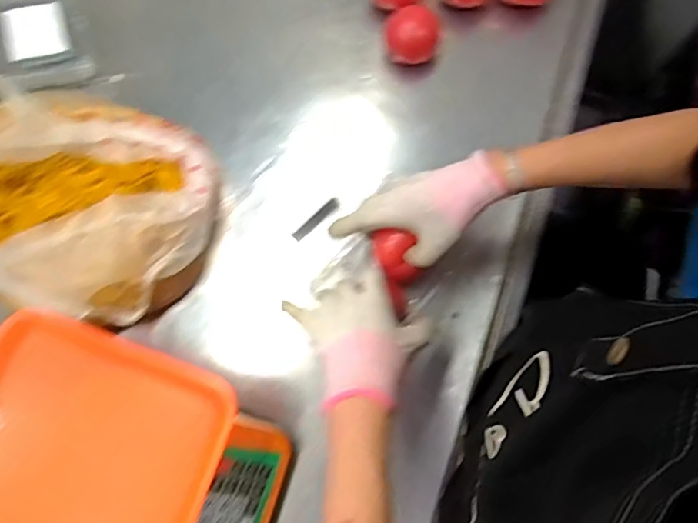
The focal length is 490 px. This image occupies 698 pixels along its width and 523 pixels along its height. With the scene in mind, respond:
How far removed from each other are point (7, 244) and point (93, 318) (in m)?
0.114

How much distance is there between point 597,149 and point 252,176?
0.384 metres

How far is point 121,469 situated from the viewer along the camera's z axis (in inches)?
18.41

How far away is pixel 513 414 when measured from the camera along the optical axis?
0.340 m

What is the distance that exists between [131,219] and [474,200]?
1.125 ft

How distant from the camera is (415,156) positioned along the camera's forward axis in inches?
24.04

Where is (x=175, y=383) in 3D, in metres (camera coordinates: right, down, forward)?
(-0.154, 0.107, 0.445)

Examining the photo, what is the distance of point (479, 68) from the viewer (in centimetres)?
62.7

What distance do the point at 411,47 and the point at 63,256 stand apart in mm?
469

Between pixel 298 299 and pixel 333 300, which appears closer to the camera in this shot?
pixel 333 300

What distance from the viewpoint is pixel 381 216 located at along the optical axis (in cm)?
47.1

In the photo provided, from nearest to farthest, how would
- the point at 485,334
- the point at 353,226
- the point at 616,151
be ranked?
1. the point at 616,151
2. the point at 353,226
3. the point at 485,334

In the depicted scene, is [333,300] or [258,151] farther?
[258,151]

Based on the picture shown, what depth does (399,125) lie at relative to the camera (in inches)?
24.20

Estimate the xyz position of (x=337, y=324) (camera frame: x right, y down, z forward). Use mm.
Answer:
(-11, 55, 446)

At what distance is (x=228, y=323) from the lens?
650mm

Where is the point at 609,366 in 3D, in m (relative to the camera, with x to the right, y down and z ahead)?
(0.132, 0.053, 0.256)

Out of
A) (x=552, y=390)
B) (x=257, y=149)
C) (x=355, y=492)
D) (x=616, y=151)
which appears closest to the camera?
(x=552, y=390)

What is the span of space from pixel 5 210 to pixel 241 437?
1.175 ft

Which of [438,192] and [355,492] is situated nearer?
[355,492]

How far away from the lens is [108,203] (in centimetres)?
51.7

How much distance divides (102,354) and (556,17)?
64.9cm

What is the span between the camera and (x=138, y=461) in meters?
0.472
